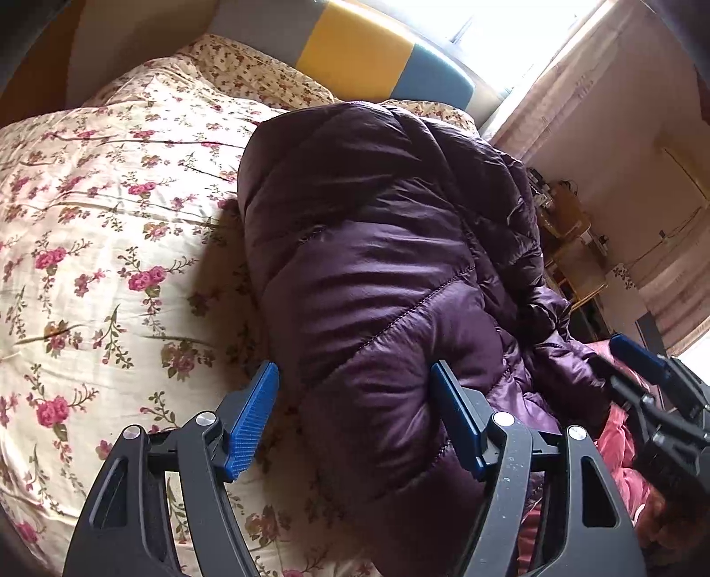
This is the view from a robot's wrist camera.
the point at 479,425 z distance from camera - 0.07 metres
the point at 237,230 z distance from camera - 0.24 metres
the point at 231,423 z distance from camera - 0.07 metres
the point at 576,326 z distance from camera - 1.76 metres
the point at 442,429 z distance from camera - 0.11 metres
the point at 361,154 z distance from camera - 0.15 metres
